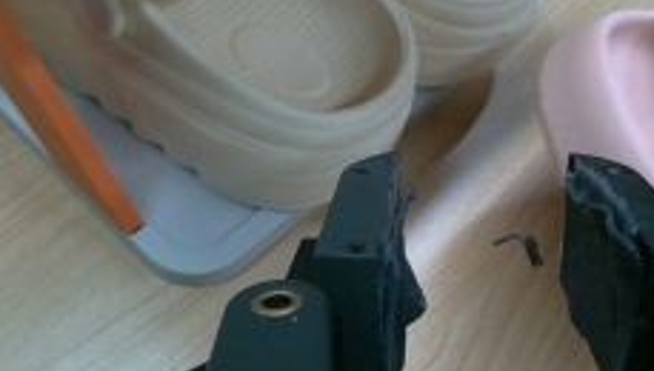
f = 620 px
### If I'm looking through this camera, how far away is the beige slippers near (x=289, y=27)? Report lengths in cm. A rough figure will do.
24

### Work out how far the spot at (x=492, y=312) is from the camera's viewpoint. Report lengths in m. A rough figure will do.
0.24

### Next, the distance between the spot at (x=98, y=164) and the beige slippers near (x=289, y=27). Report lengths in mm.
83

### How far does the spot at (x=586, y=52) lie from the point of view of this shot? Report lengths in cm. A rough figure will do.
19

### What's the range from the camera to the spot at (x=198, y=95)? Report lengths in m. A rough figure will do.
0.20

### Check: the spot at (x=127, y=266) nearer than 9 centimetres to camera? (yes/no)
No.

